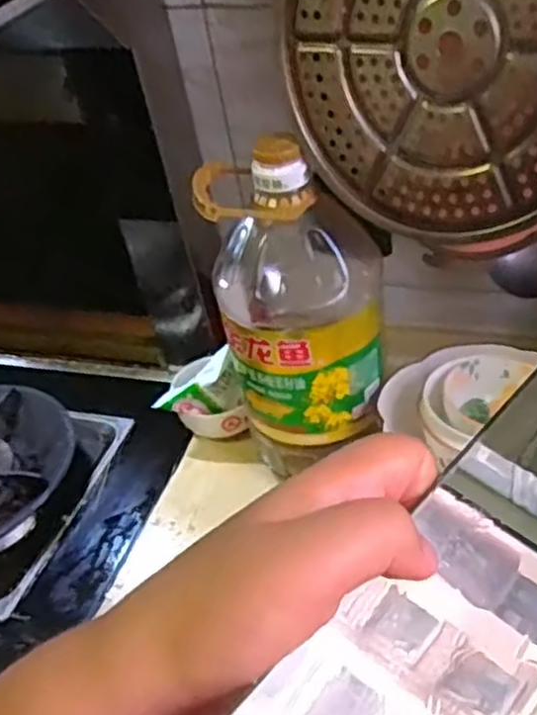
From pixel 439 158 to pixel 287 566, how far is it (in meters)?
0.432

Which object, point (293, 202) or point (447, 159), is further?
point (293, 202)

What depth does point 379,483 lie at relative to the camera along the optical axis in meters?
0.242

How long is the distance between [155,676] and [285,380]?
0.487 metres

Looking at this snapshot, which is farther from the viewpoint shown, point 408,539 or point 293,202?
point 293,202

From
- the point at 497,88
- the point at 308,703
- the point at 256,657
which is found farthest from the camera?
the point at 308,703

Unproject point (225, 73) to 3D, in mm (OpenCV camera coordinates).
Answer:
(-39, -286, 795)

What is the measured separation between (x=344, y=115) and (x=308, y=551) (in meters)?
0.454

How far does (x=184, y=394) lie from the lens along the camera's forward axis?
83.1 cm

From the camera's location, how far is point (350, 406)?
0.707 m

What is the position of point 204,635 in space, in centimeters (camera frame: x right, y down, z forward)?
(-1.9, 8.1, 20.5)

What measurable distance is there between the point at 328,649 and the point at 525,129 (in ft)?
1.843

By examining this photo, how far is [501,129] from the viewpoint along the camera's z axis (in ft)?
1.748

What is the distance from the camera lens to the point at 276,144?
626 millimetres

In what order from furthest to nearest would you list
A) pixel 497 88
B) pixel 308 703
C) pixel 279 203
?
pixel 308 703, pixel 279 203, pixel 497 88

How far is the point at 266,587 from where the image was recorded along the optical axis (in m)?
0.202

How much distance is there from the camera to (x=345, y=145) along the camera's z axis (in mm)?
594

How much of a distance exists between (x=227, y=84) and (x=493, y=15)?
355mm

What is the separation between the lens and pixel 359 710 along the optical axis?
0.748 m

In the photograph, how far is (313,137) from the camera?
1.979 feet

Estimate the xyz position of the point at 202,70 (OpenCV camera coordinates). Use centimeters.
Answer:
(-6.3, -28.8, 79.6)

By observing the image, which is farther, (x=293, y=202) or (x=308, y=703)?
(x=308, y=703)

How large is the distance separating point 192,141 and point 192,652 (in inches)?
27.53
